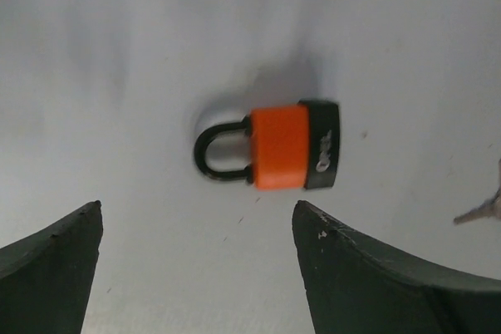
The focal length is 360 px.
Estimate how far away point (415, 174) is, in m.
0.217
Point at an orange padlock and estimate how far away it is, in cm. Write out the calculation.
Position in the image: (292, 132)
Endpoints: (195, 144), (339, 144)
Apparent size = 339 - 195 = 144 px
True size: about 7.0 cm
Depth = focal length * true size / apparent size = 360 * 7.0 / 144 = 17.5 cm
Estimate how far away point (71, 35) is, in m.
0.160
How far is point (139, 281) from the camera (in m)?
0.210
